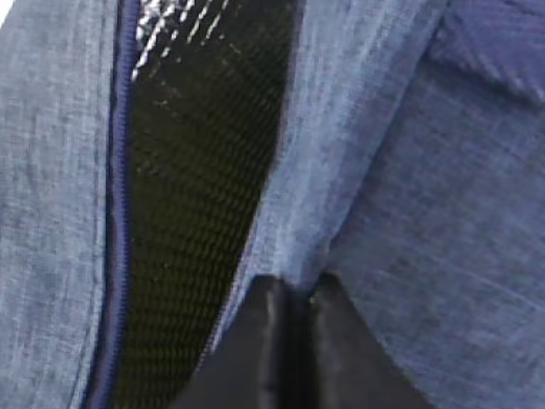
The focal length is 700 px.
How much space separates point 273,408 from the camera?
0.083 m

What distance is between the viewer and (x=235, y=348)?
9.4cm

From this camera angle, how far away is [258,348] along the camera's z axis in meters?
0.094

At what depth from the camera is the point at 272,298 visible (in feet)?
0.352

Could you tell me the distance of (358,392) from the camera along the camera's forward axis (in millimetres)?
83

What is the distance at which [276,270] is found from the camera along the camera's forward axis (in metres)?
0.110

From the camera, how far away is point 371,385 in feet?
0.278

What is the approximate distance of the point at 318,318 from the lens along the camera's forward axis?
102 millimetres

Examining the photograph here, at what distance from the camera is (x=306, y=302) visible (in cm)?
11.0
